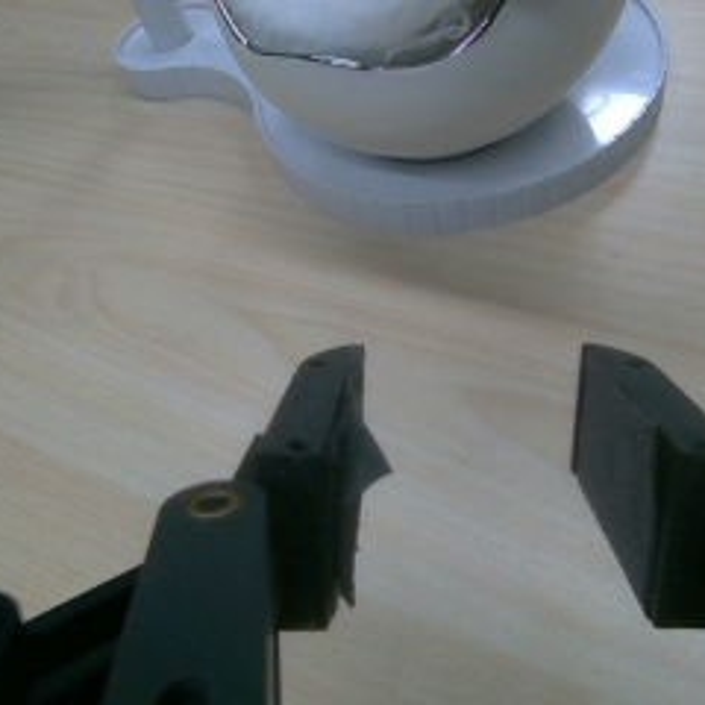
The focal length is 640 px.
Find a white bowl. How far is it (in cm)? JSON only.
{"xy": [433, 110], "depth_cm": 18.3}
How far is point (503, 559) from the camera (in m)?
0.163
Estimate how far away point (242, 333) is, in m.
0.217
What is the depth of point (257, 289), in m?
0.227
